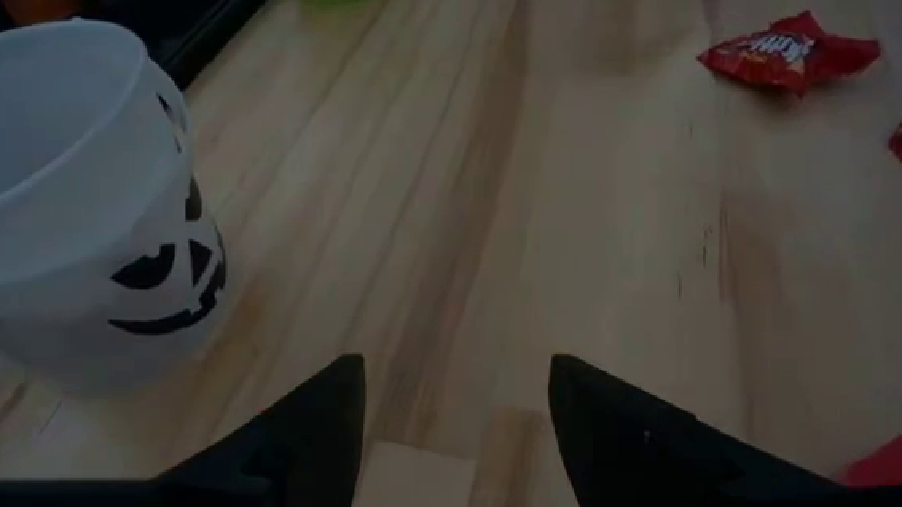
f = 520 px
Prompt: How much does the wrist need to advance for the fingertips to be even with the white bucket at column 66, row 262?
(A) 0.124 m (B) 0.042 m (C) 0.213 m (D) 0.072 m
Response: (D)

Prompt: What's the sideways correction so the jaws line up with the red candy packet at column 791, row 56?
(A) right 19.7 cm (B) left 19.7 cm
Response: (A)

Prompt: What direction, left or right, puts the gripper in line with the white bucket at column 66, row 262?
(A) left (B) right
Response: (A)

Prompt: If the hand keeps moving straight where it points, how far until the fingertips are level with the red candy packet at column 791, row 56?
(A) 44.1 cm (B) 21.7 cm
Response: (B)

